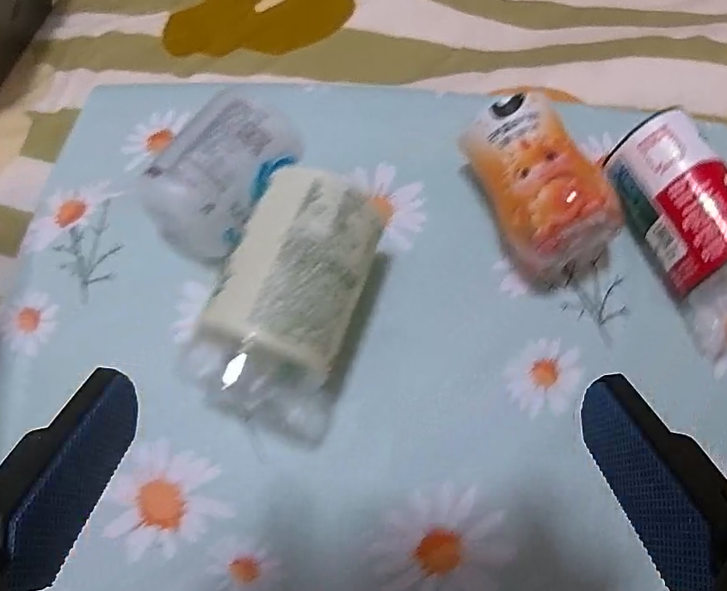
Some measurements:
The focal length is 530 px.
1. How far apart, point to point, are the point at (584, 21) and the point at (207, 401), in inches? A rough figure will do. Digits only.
25
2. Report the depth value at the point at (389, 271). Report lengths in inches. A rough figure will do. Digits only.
11
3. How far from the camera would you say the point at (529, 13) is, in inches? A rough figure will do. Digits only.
24
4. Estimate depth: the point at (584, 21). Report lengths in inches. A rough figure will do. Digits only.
23
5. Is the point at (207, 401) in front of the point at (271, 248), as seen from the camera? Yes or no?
No
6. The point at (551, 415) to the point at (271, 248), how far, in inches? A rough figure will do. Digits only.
6
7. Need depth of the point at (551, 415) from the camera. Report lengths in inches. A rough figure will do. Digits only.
10
